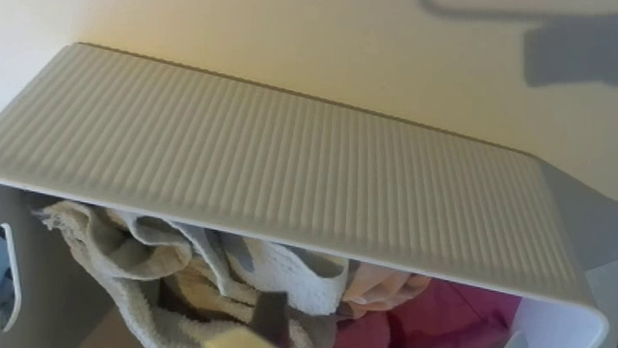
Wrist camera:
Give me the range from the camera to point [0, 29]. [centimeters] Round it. 43
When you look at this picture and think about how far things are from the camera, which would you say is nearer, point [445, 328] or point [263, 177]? point [263, 177]
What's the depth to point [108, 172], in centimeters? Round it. 33
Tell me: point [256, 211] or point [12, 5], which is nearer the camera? point [256, 211]
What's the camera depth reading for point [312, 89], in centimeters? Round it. 44
